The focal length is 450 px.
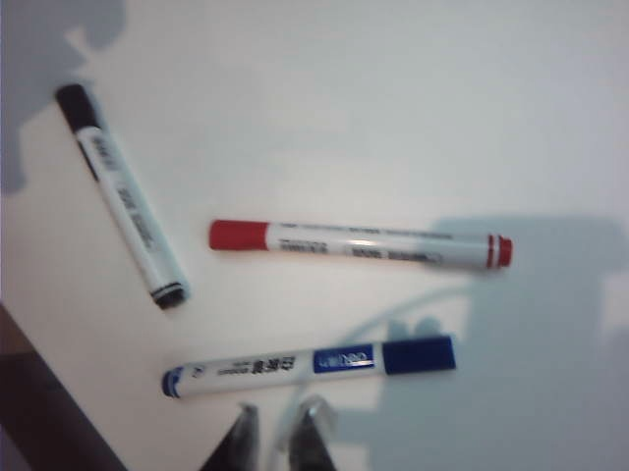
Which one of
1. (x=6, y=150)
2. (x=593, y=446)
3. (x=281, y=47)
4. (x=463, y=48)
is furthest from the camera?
(x=6, y=150)

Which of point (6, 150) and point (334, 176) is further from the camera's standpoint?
point (6, 150)

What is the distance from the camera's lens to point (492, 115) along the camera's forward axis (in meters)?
0.21

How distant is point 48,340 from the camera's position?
0.26 metres

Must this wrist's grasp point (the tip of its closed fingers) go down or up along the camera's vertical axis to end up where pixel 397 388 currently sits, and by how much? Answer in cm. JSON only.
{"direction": "down", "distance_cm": 3.6}

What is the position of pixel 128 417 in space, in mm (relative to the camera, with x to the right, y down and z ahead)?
(-104, 99, 244)

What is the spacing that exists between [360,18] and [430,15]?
0.04m

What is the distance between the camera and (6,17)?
288 mm

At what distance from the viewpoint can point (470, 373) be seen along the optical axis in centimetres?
20.7

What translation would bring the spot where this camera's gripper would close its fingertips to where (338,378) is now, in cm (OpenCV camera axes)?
(1.8, 3.1, 11.5)

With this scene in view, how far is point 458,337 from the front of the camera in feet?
0.69

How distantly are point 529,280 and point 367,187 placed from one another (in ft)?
0.28

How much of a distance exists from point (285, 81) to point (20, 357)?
0.724ft

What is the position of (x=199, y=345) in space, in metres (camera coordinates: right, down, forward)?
(-0.064, 0.059, 0.238)

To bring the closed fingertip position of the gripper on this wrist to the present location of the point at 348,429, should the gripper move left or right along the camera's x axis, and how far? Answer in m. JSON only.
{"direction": "right", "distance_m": 0.023}

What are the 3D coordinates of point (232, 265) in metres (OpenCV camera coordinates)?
(-0.047, 0.017, 0.238)

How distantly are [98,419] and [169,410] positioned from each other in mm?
44

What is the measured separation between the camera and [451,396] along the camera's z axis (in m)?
0.21

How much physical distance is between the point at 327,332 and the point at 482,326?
7.3 centimetres

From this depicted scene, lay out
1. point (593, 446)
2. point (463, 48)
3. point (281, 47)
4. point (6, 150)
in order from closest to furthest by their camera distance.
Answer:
point (593, 446) < point (463, 48) < point (281, 47) < point (6, 150)

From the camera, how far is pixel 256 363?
0.22m

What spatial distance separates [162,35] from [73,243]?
131 millimetres

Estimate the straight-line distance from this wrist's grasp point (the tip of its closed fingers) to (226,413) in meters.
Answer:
0.15

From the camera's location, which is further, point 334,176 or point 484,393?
point 334,176

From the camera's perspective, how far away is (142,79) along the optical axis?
0.854 feet

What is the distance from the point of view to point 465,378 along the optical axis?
0.21 meters

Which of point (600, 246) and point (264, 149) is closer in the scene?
point (600, 246)
